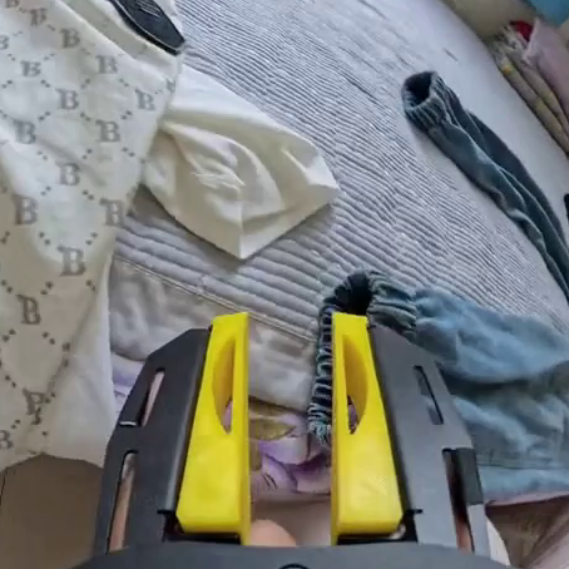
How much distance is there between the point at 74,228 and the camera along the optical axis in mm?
171

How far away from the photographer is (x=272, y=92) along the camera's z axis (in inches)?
14.41

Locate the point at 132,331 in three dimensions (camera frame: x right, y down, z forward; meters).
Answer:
(-0.100, 0.030, 0.219)

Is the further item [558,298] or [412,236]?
[558,298]

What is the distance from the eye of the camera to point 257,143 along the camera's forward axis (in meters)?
0.274

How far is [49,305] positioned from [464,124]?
28.34 inches

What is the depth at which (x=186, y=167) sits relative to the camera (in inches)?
9.63

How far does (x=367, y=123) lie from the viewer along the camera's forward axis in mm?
444

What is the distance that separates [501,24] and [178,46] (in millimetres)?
2651

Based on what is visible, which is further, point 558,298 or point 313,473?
point 558,298

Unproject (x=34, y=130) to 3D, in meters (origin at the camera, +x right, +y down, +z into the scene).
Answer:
(-0.142, -0.089, 0.162)

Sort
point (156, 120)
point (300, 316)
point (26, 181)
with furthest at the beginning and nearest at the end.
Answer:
point (300, 316) > point (156, 120) > point (26, 181)

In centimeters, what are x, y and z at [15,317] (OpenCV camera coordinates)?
(-14.4, 1.5, 15.7)

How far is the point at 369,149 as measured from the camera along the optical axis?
414 millimetres

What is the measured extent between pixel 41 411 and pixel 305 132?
345 millimetres

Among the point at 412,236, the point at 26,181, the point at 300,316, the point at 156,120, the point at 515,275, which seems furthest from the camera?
the point at 515,275

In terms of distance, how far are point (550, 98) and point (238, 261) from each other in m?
2.425

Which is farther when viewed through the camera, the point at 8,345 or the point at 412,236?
the point at 412,236

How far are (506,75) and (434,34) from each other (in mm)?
1058

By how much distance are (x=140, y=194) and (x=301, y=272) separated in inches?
5.41

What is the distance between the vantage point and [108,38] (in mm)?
204

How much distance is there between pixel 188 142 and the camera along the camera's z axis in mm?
243

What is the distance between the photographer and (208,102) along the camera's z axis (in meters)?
0.265
